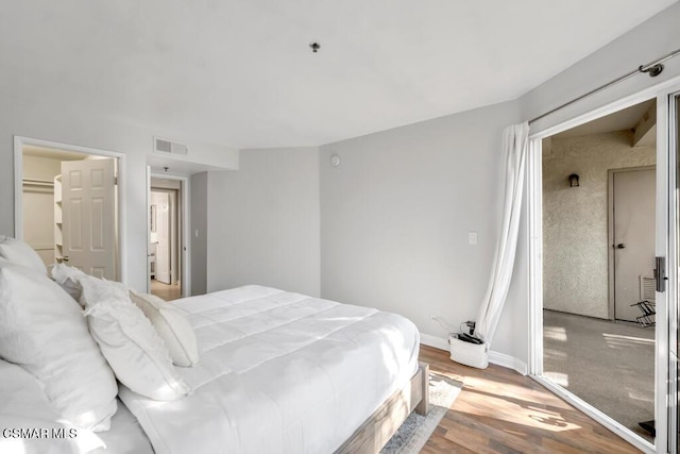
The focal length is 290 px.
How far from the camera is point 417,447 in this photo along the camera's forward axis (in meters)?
1.71

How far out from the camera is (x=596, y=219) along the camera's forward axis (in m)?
4.06

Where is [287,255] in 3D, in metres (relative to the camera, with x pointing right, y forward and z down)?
(-0.77, 4.27, 0.42)

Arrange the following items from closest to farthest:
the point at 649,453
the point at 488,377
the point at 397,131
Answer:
1. the point at 649,453
2. the point at 488,377
3. the point at 397,131

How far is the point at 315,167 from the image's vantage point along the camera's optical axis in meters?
4.22

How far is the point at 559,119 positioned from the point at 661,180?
2.76 ft

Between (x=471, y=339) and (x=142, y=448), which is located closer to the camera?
(x=142, y=448)

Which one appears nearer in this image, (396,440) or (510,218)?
(396,440)

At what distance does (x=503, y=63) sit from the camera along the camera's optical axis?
6.94ft

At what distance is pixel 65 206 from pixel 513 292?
4.95 metres

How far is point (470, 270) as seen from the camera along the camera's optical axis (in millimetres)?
2947

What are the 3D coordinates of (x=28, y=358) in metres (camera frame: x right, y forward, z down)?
(-0.91, 0.85, 0.38)

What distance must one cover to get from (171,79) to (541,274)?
3512mm

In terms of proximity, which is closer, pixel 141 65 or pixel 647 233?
pixel 141 65

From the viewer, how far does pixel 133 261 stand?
3.27 metres

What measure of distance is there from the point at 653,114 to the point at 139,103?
454 centimetres

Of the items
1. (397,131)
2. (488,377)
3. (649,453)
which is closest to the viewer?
(649,453)

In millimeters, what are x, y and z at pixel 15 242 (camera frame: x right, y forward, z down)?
(-1634, 1467, 80)

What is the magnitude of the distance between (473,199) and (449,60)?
137cm

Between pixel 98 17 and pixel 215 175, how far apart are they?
9.80ft

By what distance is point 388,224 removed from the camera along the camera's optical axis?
3549 millimetres

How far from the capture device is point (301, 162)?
13.9ft

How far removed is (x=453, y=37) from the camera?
1.82 metres
